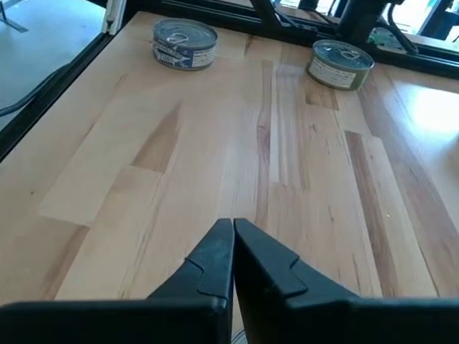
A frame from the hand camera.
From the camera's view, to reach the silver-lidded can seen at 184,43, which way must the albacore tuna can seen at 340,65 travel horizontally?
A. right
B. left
B. left
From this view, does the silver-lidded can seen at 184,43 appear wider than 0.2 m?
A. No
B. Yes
A. No
